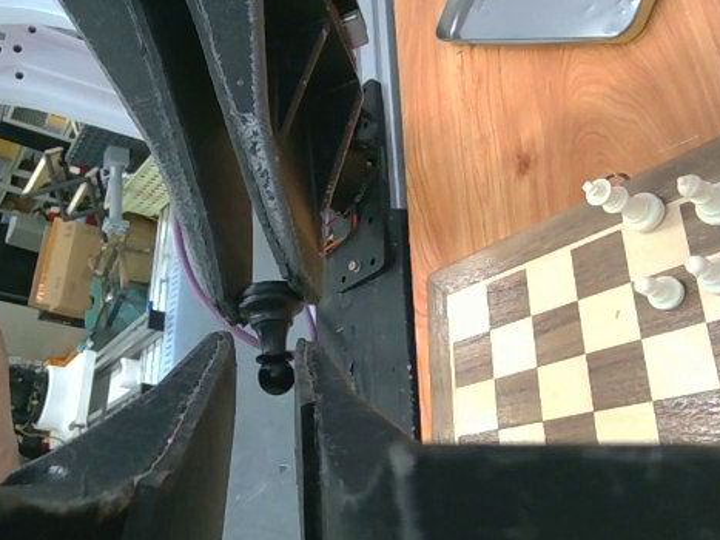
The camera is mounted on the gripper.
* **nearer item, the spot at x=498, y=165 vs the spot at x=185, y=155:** The spot at x=185, y=155
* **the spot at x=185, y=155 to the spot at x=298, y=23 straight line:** 54 mm
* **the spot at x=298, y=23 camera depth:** 176 mm
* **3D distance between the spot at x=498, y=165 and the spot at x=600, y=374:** 182 mm
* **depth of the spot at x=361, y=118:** 599 mm
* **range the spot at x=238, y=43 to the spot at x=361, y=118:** 466 mm
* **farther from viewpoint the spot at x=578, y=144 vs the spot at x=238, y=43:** The spot at x=578, y=144
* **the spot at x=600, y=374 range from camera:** 344 mm
